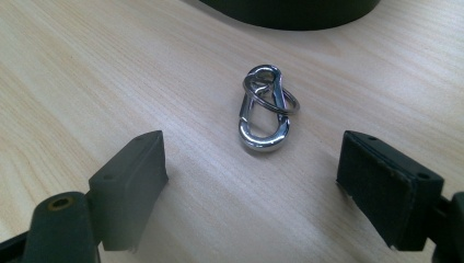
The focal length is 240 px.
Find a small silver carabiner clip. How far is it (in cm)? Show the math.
Position in the image: (263, 79)
Endpoints: (242, 105), (297, 111)
Size in pixels = sqrt((297 - 242)^2 + (111 - 105)^2) = 55 px
Physical size: about 2.7 cm
Depth = focal length * physical size / size in pixels = 240 * 2.7 / 55 = 11.8 cm
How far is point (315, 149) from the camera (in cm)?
11.1
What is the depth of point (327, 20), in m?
0.146
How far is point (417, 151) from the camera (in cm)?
11.0
